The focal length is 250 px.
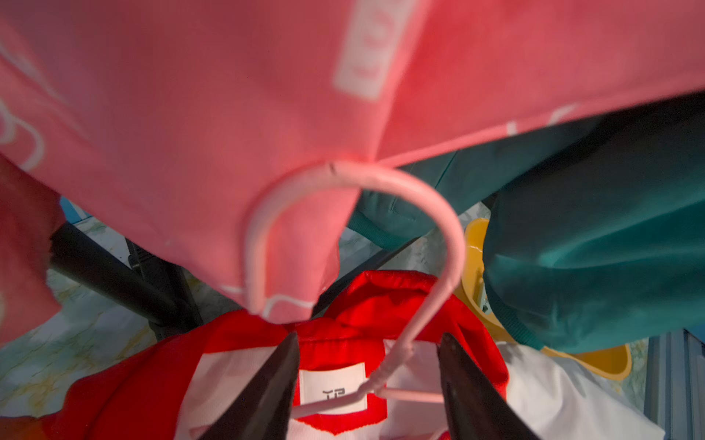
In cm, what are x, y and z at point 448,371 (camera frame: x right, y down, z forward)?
(2.8, 5.2, 8.3)

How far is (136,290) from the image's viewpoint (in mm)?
206

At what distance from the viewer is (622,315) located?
13.7cm

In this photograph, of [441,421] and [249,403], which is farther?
[441,421]

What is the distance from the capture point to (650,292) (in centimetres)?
12.3

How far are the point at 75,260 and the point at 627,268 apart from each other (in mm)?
315

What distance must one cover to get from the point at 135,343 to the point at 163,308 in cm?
6.9

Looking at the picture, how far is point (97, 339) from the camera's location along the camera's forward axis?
10.35 inches

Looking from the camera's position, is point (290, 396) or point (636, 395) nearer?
point (290, 396)

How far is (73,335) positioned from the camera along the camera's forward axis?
26.0 cm

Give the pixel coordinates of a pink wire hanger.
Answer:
(450, 244)

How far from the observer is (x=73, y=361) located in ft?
0.819

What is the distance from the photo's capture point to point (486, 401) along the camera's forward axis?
0.208 feet

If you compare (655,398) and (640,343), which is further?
(640,343)

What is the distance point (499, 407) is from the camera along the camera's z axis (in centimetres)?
6.2

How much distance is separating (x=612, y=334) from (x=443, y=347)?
0.435 feet

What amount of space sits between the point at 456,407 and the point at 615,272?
0.399 feet

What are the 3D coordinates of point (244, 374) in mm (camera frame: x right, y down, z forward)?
(-60, 78, 123)
